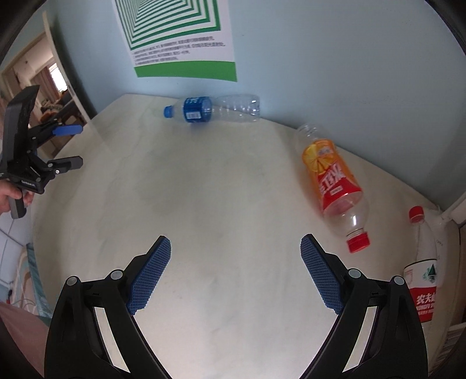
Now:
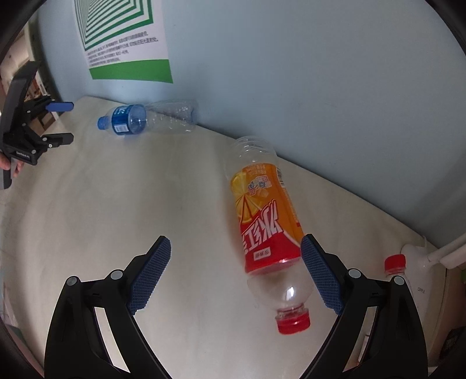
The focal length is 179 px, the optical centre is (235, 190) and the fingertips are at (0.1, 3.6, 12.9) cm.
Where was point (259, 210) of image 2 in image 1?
[329, 165]
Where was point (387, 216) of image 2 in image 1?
[407, 186]
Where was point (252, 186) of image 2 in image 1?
[321, 152]
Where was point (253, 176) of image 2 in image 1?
[321, 146]
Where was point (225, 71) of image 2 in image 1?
[285, 76]
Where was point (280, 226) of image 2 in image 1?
[344, 173]
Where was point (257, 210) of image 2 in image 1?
[328, 165]
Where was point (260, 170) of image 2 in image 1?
[325, 143]
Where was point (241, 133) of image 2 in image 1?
[297, 123]
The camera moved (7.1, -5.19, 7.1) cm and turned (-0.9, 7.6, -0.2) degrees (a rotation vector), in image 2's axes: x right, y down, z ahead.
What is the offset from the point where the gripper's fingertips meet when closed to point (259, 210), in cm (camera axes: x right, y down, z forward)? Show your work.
In image 1: (329, 165)
Lens distortion: large, but it mostly cancels out here
With the camera's turn undone = (329, 165) rotated by (0.9, -7.6, 0.2) degrees = (301, 164)
Parallax in y = 164 - 210 = -46 px
Pixels from centre = 164 - 190 = -26 px
Depth = (focal length · move down - pixels from centre · move ahead) / parallax = (179 · (-5.19) - (-26) · 7.1) / (-46) = (-929.01 - (-184.6)) / (-46) = -744.41 / (-46) = 16.2 cm
Right of the camera = (x - centre x) · depth / focal length = (259 - 235) · 16.2 / 179 = 2.2 cm
Down from the camera = (y - centre y) · depth / focal length = (210 - 190) · 16.2 / 179 = 1.8 cm
From the fingertips = (right, down, depth) - fingertips = (2.2, 1.8, 16.2) - (0.1, 3.6, 12.9) = (2.1, -1.8, 3.3) cm
Is that point where the fingertips would close? no
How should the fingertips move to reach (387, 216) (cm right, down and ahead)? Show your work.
In image 1: (407, 186)
Lens distortion: too large to triangulate
Depth by eye ≈ 20.4 cm
Right of the camera ≈ 24.0 cm
Down from the camera ≈ 4.1 cm
From the fingertips = (right, down, depth) - fingertips = (24.0, 4.1, 20.4) - (0.1, 3.6, 12.9) = (23.9, 0.5, 7.5) cm
Is that point where the fingertips would close? no
